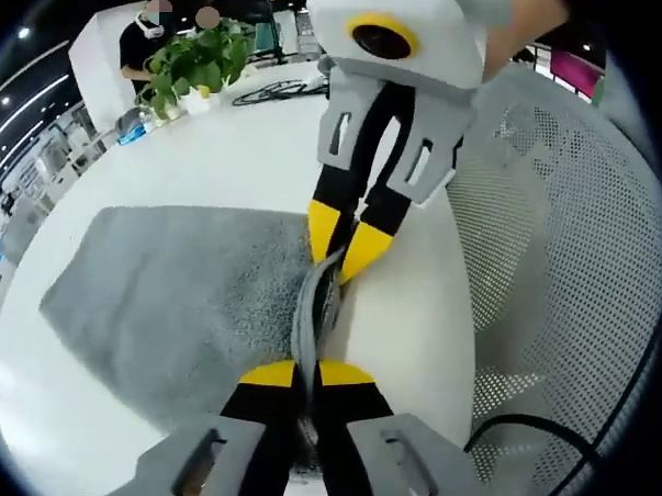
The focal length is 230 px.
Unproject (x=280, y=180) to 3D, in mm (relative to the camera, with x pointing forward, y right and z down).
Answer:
(235, -53, -72)

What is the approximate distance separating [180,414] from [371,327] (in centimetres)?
12.9

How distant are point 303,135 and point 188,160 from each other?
188 millimetres

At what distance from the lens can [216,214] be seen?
188 millimetres

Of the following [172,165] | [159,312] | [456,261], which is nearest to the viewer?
[159,312]

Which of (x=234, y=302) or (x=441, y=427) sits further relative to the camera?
(x=234, y=302)

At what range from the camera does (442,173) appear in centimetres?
10.7

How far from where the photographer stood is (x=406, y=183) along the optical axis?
11.6cm

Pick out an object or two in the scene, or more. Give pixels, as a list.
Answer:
- person (148, 37)

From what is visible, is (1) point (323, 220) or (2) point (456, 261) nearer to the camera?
(1) point (323, 220)

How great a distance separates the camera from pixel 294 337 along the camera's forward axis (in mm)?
115

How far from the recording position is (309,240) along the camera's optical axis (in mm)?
164

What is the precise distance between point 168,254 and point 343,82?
18.4 centimetres

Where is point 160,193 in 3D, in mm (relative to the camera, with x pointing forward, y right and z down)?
(249, -231, -77)

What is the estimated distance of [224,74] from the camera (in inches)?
17.28

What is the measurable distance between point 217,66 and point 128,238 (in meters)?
0.502

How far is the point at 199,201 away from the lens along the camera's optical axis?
0.741 feet

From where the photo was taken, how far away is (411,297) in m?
0.145
